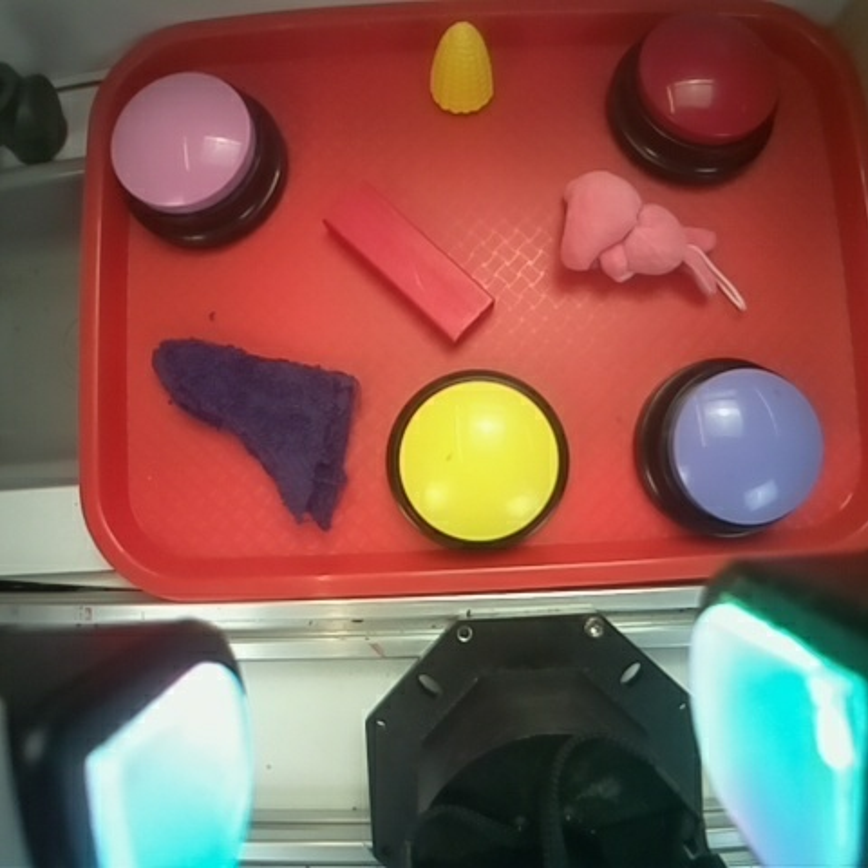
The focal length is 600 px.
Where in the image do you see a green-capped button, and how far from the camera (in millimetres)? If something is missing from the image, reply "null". null
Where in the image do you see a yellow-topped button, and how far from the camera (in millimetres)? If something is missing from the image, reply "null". (x=478, y=458), 278 millimeters
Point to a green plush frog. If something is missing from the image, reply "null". null
